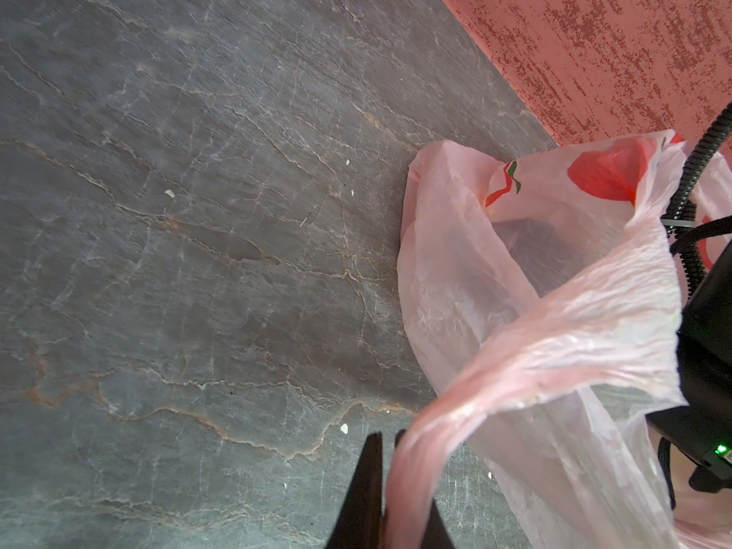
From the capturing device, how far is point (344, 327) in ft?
0.804

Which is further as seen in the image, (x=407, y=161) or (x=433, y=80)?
(x=433, y=80)

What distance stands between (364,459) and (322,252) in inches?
7.33

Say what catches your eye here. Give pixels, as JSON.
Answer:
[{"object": "bag", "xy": [546, 333]}]

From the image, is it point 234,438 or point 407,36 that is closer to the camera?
point 234,438

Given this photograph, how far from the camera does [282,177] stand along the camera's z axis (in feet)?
0.833

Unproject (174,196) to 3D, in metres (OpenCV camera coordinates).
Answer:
(-0.125, -0.048, 0.213)

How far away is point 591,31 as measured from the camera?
43.1 centimetres

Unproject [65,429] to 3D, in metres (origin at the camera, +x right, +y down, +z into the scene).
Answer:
(-0.146, 0.071, 0.162)

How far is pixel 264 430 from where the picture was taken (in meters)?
0.201

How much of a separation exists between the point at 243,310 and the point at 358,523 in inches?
6.80

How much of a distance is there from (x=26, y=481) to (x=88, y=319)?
0.070 meters

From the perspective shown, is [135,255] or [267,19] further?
[267,19]

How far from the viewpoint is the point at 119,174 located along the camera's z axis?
7.93 inches

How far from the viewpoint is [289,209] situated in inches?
9.83

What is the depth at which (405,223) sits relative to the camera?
296mm

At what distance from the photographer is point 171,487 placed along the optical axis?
6.86 inches

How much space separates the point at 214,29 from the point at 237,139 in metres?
0.095
